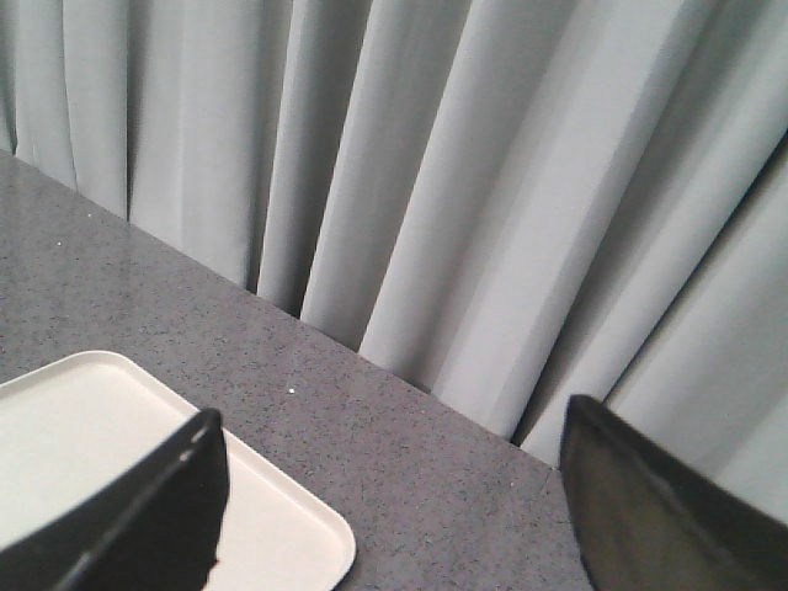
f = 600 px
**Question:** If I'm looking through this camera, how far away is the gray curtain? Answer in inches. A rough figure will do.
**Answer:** 22

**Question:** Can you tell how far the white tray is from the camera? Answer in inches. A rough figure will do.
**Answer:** 19

